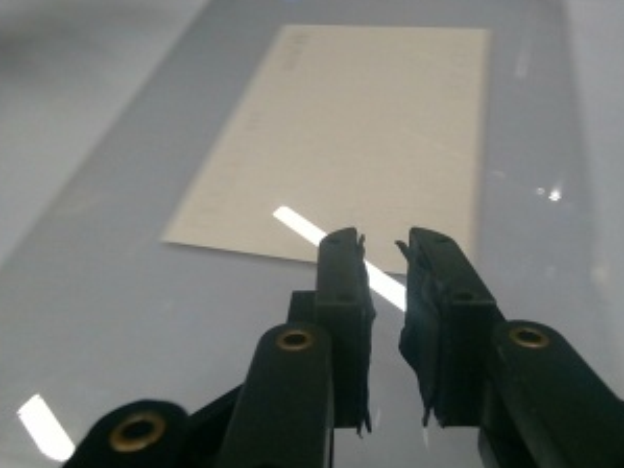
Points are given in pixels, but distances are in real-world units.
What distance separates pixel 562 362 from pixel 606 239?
0.461ft

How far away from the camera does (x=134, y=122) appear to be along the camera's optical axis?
0.268 m

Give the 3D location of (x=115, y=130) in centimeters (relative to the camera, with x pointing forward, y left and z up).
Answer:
(26.6, 11.1, 5.9)

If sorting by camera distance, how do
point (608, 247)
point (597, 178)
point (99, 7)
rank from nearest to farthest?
point (608, 247) → point (597, 178) → point (99, 7)

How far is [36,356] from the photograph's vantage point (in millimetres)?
184

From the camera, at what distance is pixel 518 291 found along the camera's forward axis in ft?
0.542

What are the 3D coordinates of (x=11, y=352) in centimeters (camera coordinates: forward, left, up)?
(18.7, 11.8, -4.7)

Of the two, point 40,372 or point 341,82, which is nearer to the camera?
point 40,372

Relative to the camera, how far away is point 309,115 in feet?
0.818

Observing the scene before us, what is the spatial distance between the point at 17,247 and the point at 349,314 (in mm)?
208

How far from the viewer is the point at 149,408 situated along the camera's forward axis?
0.058m

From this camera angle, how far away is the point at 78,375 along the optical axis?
6.92 inches

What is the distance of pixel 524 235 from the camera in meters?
0.180

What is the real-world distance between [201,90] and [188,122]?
1.15 inches

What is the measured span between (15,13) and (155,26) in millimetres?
134

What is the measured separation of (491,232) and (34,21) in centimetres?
38.2

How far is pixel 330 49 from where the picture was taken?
0.942ft

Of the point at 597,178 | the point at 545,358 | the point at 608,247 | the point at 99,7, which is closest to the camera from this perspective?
the point at 545,358

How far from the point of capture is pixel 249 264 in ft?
0.638

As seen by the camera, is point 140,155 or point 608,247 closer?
point 608,247

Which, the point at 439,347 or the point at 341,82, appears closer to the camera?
the point at 439,347

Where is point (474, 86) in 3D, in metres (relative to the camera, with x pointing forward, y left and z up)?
(0.245, -0.090, 0.081)

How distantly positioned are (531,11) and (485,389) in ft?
0.969
